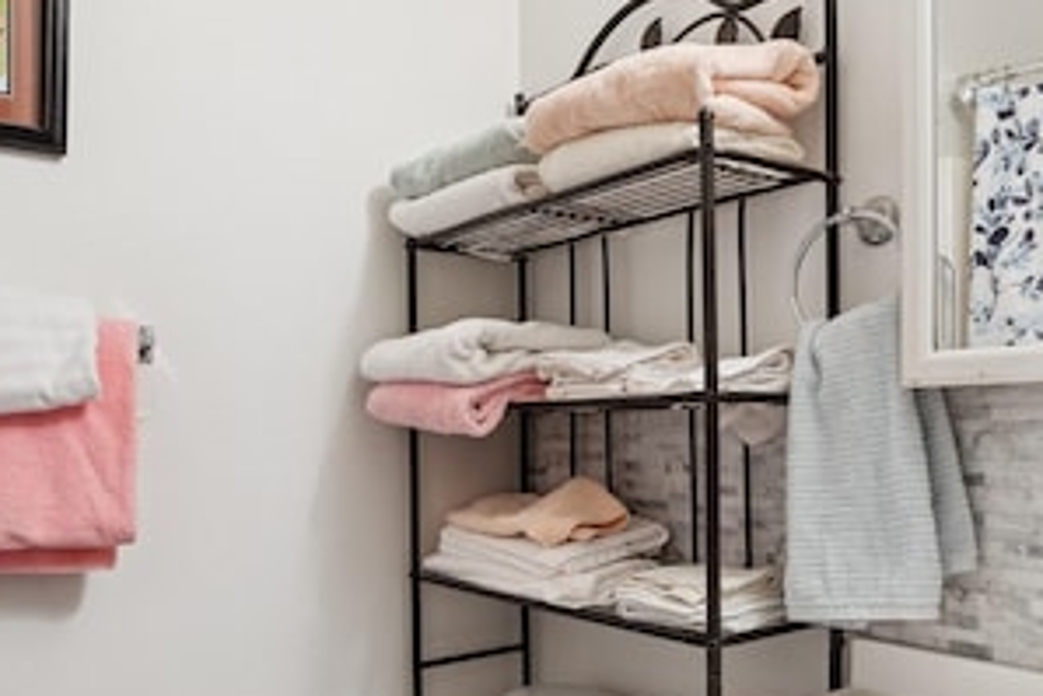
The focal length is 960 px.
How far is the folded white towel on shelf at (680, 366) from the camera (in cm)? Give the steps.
Endpoints: (537, 373), (792, 363)
Physical size: about 32.3 cm
Apparent size = sqrt((792 - 537)^2 + (373 - 363)^2) = 255 px
Distance from the camera = focal length * physical size / apparent size = 960 * 32.3 / 255 = 121.6 cm
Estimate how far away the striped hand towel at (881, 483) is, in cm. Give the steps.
Endpoints: (881, 299), (881, 623)
Physical size: about 36.2 cm
Apparent size = 623 - 299 = 324 px
Distance from the camera = focal length * physical size / apparent size = 960 * 36.2 / 324 = 107.3 cm
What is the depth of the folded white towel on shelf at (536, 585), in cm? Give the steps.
Endpoints: (424, 560), (647, 566)
Physical size: about 30.2 cm
Apparent size = sqrt((647 - 424)^2 + (566 - 560)^2) = 223 px
Distance from the camera = focal length * physical size / apparent size = 960 * 30.2 / 223 = 130.0 cm
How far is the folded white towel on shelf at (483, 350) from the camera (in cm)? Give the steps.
Endpoints: (358, 374), (605, 333)
Physical size: about 34.9 cm
Apparent size = sqrt((605 - 358)^2 + (374 - 333)^2) = 250 px
Distance from the camera = focal length * physical size / apparent size = 960 * 34.9 / 250 = 134.0 cm
